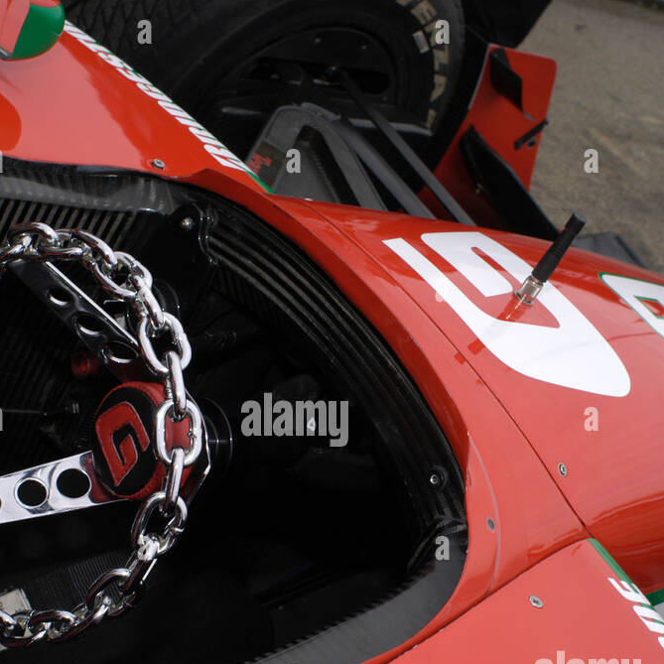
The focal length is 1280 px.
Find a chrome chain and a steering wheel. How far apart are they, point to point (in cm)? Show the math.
Chrome chain: pixel (170, 455), depth ≈ 80.8 cm
Steering wheel: pixel (101, 474), depth ≈ 88.1 cm
Offset in the image plane ≈ 5.6 cm
Depth offset = 88.1 − 80.8 = 7.3 cm
Total distance = √(offset in the image plane² + depth offset²) = √(5.6² + 7.3²) = 9.2 cm
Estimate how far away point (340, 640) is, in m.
0.868
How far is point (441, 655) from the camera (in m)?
0.889
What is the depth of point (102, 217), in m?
1.098
